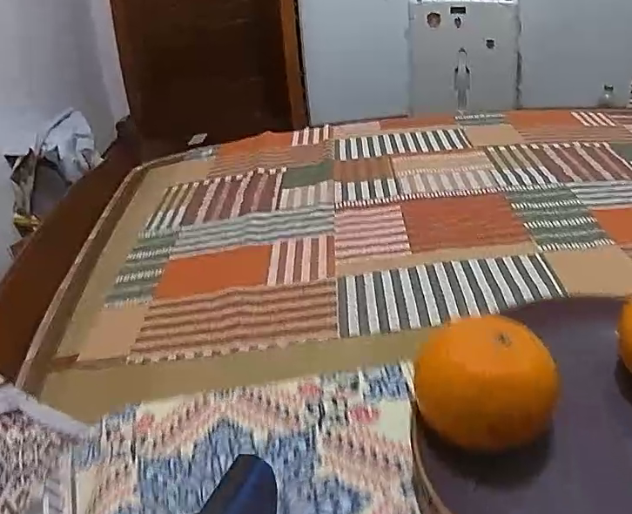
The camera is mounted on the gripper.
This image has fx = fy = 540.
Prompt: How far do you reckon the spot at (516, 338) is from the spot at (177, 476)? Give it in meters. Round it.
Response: 0.20

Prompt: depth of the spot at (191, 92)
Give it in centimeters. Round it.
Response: 262

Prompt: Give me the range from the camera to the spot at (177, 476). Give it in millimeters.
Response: 275

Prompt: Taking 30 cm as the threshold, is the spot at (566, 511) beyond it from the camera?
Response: no

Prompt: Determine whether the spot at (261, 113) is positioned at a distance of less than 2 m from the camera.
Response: no

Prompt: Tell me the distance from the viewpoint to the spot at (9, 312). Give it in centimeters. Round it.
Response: 68

